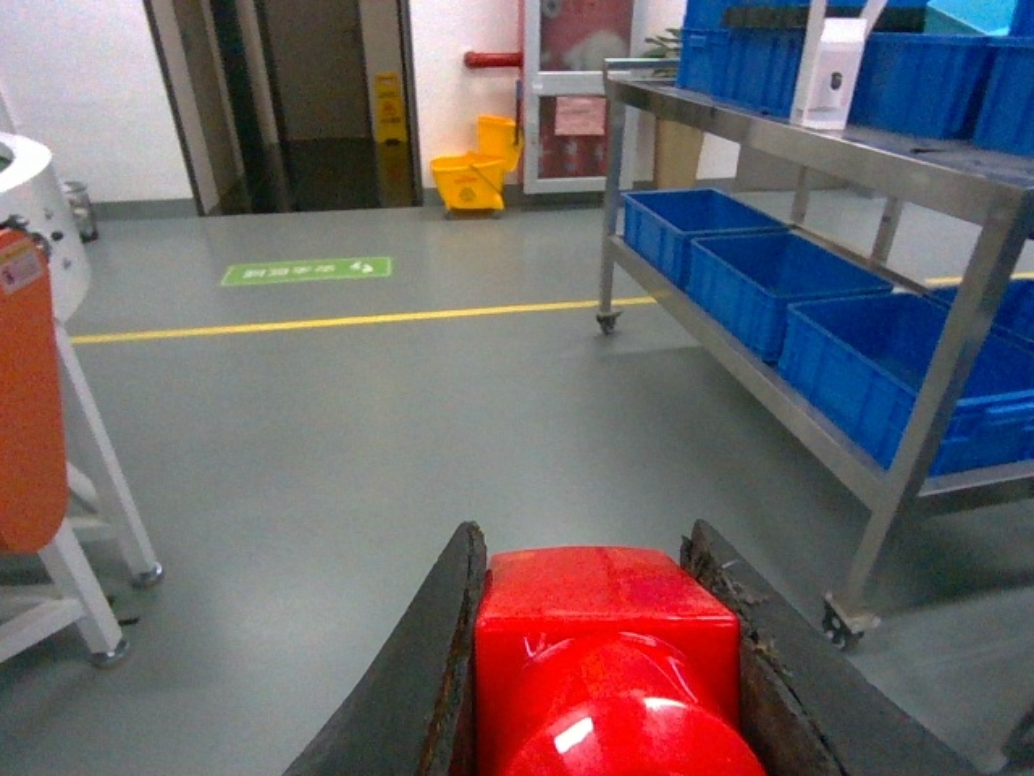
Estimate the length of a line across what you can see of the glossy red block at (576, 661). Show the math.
Actual size ≈ 2.9 cm
Edge pixels: (477, 661), (739, 661)
Size in pixels = 739 - 477 = 262 px
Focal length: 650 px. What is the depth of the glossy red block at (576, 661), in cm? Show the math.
Depth = focal length · actual size / size in pixels = 650 · 2.9 / 262 = 7.2 cm
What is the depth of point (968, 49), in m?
1.150
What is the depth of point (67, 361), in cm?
114.9
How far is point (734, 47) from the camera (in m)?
1.662
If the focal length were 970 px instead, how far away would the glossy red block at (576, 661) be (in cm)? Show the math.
Depth = focal length · actual size / size in pixels = 970 · 2.9 / 262 = 10.7 cm
